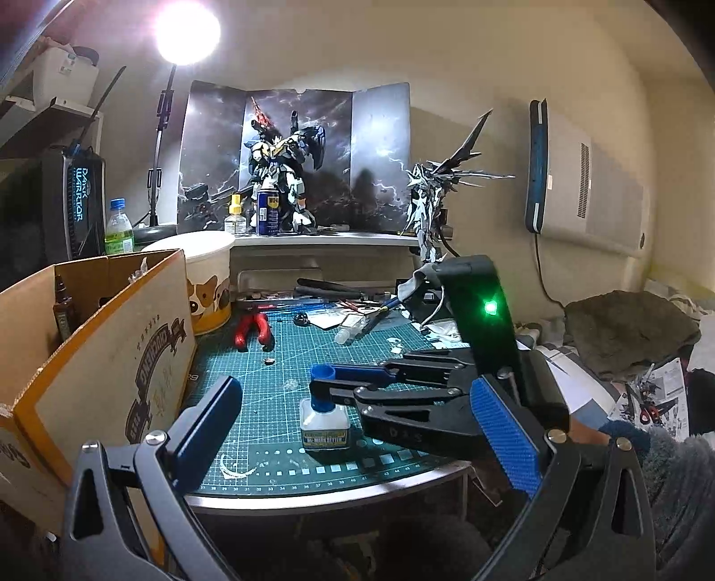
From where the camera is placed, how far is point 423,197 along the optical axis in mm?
535

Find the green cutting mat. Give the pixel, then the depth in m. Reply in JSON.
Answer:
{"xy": [277, 357], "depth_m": 0.372}

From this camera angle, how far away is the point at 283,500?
0.170 metres

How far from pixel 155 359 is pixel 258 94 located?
668mm

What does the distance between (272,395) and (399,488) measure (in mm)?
174

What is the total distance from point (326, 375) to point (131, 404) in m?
0.157

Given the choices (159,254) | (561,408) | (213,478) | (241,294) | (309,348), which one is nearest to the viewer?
(561,408)

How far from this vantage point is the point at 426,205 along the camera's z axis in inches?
20.18

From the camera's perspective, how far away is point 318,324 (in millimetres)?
477

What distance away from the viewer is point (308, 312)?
1.714 feet

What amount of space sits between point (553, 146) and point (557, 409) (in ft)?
3.133

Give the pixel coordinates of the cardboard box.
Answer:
(111, 357)

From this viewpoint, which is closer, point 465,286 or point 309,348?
point 465,286

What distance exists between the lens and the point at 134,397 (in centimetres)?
14.2

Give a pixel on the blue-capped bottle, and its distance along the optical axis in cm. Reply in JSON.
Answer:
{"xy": [324, 420], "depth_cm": 21.8}

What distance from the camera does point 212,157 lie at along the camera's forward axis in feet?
1.670

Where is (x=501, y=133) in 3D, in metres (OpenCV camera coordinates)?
(0.483, -0.553, 0.705)

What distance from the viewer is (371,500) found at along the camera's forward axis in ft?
0.601

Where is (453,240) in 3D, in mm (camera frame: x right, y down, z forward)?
(295, -179, 792)

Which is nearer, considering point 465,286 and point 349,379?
point 465,286
